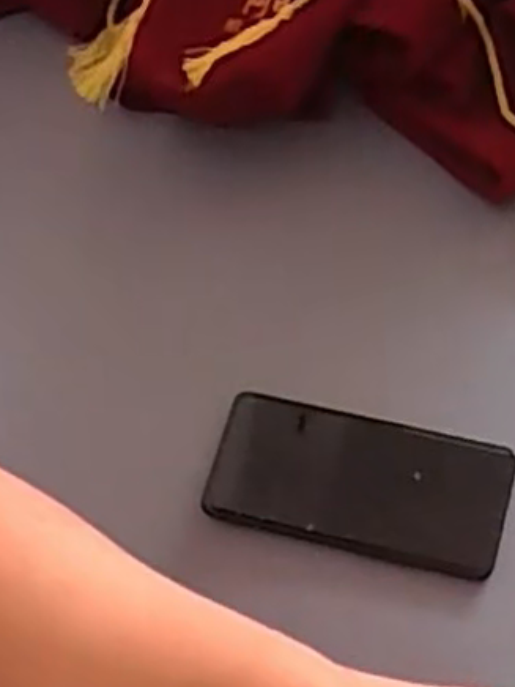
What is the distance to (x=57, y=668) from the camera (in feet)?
0.99

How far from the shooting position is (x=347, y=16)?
2.058 feet

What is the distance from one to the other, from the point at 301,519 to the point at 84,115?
0.34m

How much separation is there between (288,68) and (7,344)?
278 mm

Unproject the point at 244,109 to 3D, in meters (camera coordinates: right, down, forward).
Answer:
(-0.006, -0.145, 0.667)

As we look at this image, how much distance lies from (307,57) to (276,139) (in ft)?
0.18

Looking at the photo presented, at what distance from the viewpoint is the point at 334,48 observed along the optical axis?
0.63m

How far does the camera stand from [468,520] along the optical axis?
517mm

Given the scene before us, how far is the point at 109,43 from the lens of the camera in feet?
2.32

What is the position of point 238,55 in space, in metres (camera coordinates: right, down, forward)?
(-0.009, -0.168, 0.634)

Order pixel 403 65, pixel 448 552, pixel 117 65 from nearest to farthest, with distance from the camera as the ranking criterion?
1. pixel 448 552
2. pixel 403 65
3. pixel 117 65

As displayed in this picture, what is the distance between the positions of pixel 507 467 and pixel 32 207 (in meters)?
0.39

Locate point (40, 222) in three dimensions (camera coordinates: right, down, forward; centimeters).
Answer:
(-14.9, -8.1, 73.9)

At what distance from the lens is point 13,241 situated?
0.76 m

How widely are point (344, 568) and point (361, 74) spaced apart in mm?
304

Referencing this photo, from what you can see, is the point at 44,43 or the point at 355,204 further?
the point at 44,43

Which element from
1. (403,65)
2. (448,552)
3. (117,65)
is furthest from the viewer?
(117,65)

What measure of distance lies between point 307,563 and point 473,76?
32.0 centimetres

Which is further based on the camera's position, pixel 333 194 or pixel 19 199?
pixel 19 199

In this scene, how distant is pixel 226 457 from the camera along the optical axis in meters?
0.56

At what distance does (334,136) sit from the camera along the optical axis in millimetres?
663

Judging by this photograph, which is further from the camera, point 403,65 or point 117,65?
point 117,65

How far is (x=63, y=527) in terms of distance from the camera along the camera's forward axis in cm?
34.4
